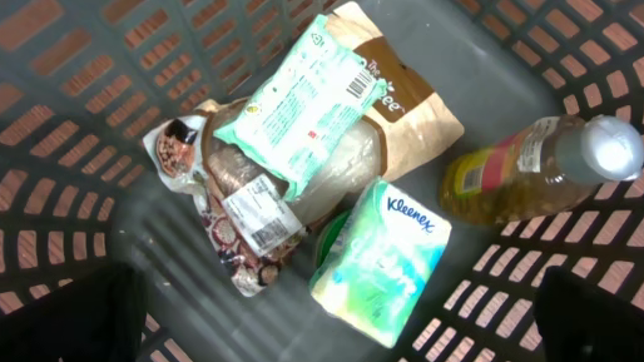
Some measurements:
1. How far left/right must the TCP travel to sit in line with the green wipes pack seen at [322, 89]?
0.8 cm left
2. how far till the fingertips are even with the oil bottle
12.2 cm
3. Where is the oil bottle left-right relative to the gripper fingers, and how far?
10.8 cm right
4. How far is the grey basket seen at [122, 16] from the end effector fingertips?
16.2 cm
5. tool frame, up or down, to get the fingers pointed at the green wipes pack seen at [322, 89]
Down
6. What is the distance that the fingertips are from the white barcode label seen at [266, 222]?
20.3 cm
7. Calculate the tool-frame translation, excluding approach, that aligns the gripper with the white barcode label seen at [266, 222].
4.8 cm left, 10.8 cm down
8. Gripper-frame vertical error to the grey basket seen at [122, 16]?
4.1 cm up
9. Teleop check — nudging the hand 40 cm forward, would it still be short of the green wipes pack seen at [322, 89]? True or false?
False
